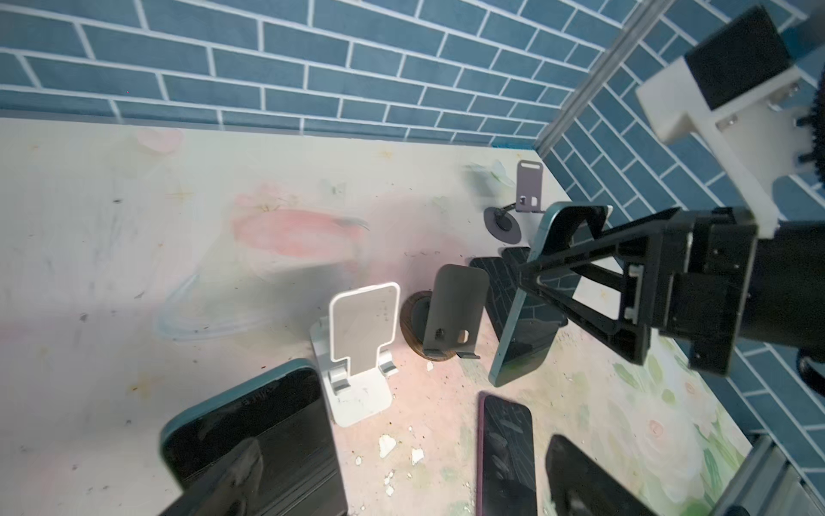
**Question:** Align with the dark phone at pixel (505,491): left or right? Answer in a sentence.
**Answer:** With respect to the fingers, the dark phone at pixel (505,491) is located on the right.

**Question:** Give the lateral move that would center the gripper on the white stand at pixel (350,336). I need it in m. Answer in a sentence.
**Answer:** The lateral shift required before the jaws line up with the white stand at pixel (350,336) is 0.045 metres to the left.

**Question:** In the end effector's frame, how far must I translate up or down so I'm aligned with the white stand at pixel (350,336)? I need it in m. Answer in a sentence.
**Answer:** For the arm to point straight at the white stand at pixel (350,336), its up/down shift in the tool frame is 0.069 metres down.

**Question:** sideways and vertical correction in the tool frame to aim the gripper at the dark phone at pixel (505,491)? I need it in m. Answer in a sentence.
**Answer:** To line the gripper up with the dark phone at pixel (505,491) in its own frame, it should move 0.111 metres to the right and 0.247 metres down.

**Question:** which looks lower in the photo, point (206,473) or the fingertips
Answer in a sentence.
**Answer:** In the photo, point (206,473) appears lower than the fingertips.

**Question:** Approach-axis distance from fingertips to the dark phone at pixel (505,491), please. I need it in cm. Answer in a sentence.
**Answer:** Ignoring sideways offset, the dark phone at pixel (505,491) is ahead of the fingertips along the gripper's pointing direction by 11.8 centimetres.

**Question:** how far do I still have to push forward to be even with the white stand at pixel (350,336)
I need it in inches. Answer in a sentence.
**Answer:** Along where the gripper points, the separation between its tips and the white stand at pixel (350,336) is 5.5 inches.

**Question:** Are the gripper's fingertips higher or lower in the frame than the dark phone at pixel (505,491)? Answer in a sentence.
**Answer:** The gripper's fingertips are higher in the frame.

